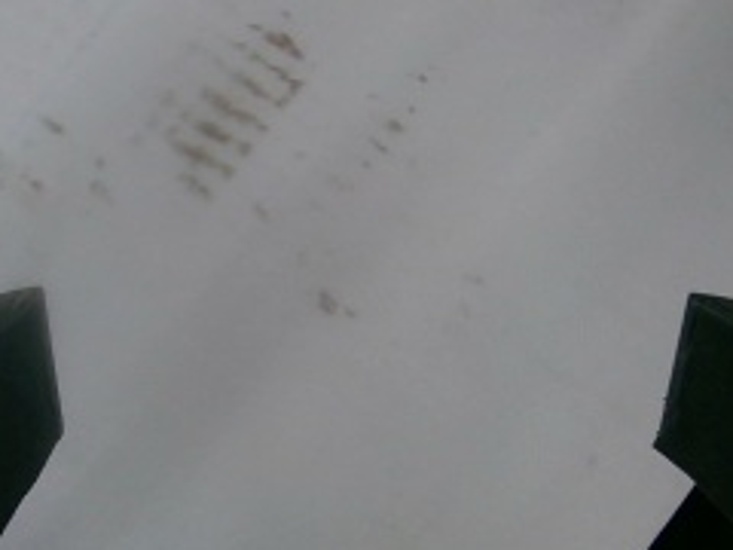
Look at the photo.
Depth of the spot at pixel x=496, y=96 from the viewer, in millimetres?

275 mm.

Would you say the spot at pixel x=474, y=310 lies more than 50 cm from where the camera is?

No.

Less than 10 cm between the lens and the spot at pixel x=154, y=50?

No.

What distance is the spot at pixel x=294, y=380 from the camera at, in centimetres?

About 25.4 cm from the camera.

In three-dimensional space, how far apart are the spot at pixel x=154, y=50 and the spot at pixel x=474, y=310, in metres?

About 0.162 m.

